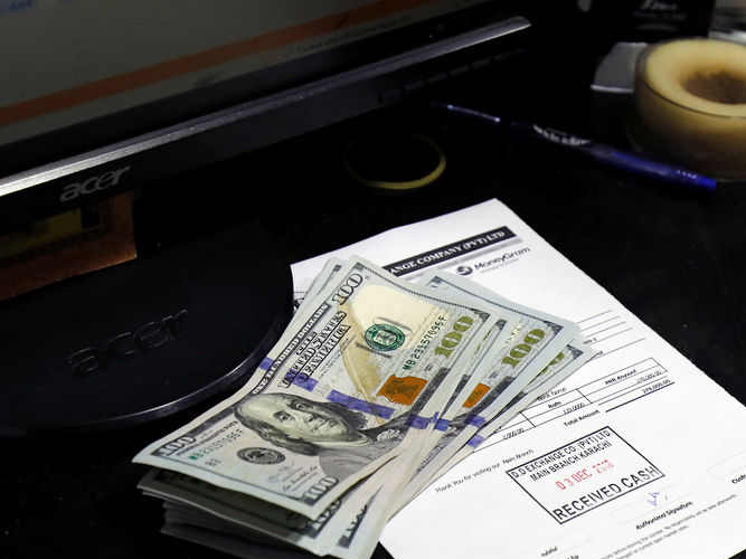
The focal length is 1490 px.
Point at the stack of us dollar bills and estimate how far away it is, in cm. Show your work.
Location: (356, 415)
Opposite edges: (164, 532), (530, 308)
Apparent size = sqrt((530 - 164)**2 + (532 - 308)**2) = 429 px
Physical size ~ 16.4 cm
Depth = focal length * physical size / apparent size = 1490 * 16.4 / 429 = 57.0 cm
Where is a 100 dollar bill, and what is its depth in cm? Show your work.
Location: (332, 391)
Opposite edges: (201, 479), (473, 301)
Apparent size = sqrt((473 - 201)**2 + (479 - 301)**2) = 325 px
Physical size ~ 12.6 cm
Depth = focal length * physical size / apparent size = 1490 * 12.6 / 325 = 57.8 cm
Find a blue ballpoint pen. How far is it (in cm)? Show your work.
Location: (591, 149)
Opposite edges: (432, 102), (714, 187)
Apparent size = sqrt((714 - 432)**2 + (187 - 102)**2) = 295 px
Physical size ~ 14.2 cm
Depth = focal length * physical size / apparent size = 1490 * 14.2 / 295 = 71.7 cm
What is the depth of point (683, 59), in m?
0.736
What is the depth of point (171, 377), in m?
0.577
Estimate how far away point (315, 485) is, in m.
0.527
